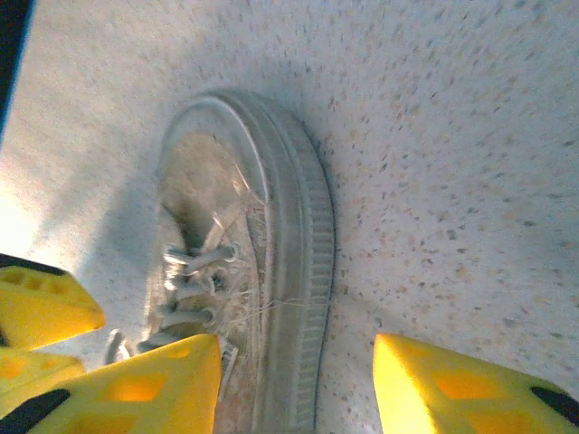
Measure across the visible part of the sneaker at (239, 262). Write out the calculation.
Actual size ≈ 9.7 cm
Edge pixels: (153, 252), (332, 274)
Size in the image = √((332 - 153)² + (274 - 252)²) = 180 px
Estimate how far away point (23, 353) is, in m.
0.17
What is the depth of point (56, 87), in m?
0.42
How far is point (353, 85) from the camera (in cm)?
18.6
